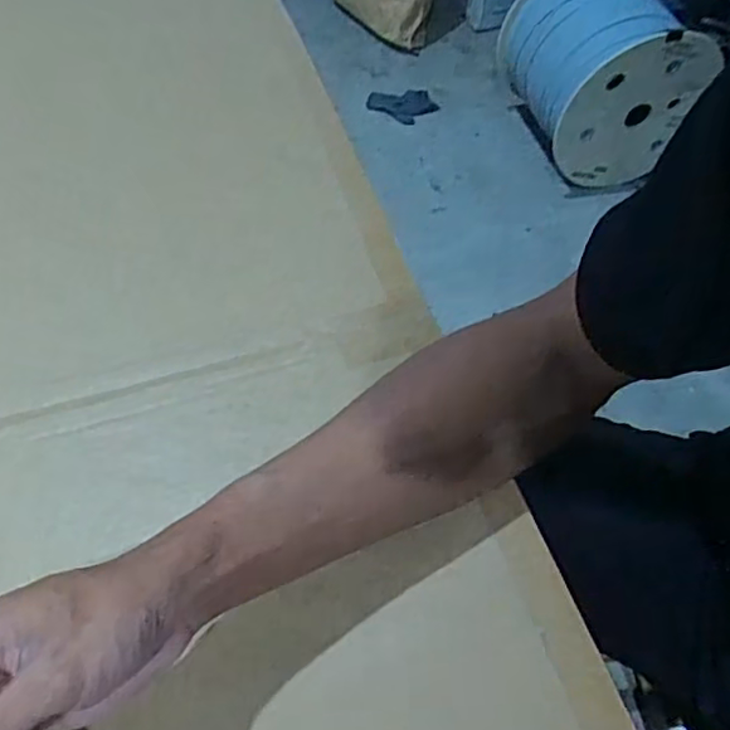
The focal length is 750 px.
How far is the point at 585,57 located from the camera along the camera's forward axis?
1.495 m

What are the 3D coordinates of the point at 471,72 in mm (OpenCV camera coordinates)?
(258, -713, 1862)

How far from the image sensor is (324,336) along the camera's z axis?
1.664ft

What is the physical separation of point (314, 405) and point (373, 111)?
1.445 metres

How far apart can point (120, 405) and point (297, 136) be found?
0.267m

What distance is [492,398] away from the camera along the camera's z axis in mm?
395

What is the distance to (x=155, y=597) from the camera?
311 mm

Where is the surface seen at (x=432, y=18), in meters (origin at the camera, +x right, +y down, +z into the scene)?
(0.169, -0.878, 1.932)

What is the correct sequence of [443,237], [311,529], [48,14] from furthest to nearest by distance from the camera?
[443,237] → [48,14] → [311,529]

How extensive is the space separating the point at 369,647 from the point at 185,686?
0.095m

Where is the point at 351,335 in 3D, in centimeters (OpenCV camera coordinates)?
(-0.9, -2.0, 50.9)

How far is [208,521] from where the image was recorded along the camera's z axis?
13.35 inches

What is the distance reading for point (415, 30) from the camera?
6.362 feet

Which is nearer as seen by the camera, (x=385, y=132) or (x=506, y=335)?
(x=506, y=335)

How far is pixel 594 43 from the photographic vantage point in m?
1.495

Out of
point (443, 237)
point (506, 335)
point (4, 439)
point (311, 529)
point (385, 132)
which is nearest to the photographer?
point (311, 529)

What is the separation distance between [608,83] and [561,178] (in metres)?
0.231

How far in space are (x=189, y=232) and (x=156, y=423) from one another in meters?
0.160

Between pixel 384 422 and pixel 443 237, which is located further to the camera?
pixel 443 237

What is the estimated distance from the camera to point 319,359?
49.7cm

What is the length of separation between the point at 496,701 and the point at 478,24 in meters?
1.892

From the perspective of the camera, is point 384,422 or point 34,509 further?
point 34,509

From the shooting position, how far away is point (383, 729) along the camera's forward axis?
1.201 feet
